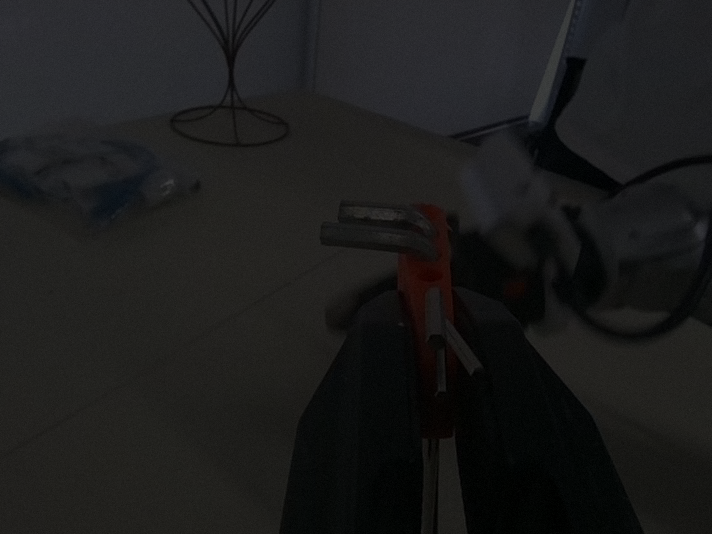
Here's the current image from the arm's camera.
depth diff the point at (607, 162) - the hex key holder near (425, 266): 57.8cm.
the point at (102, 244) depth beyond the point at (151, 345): 9.1cm.
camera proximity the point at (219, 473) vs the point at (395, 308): The point at (395, 308).
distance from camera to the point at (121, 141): 55.4cm.
